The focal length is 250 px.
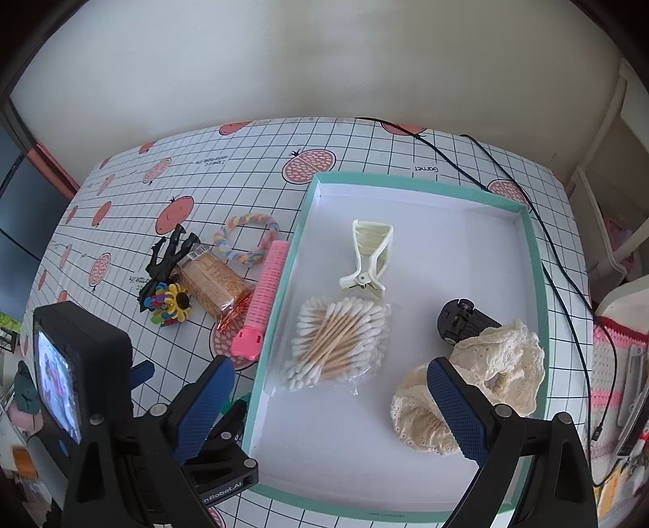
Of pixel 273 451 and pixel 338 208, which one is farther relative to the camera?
pixel 338 208

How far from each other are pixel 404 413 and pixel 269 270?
0.517 feet

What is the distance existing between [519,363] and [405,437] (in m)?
0.098

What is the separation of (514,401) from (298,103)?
53.4cm

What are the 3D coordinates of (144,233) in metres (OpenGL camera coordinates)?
(-0.278, 0.081, -0.295)

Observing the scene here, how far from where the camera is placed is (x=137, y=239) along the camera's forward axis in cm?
29.3

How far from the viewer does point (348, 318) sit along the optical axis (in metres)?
0.178

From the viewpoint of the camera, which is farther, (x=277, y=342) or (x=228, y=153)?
(x=228, y=153)

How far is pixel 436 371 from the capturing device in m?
0.096

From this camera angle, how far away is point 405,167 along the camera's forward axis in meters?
0.268

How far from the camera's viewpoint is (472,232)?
220 millimetres

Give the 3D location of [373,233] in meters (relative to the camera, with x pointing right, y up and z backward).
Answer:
(0.032, 0.039, -0.177)

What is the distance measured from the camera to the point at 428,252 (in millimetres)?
219

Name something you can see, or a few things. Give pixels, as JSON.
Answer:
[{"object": "lace scrunchie", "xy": [478, 366]}]

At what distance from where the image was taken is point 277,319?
7.59 inches

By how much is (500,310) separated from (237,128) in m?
0.471

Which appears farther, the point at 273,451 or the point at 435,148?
the point at 435,148

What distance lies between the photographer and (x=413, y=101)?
31.9cm
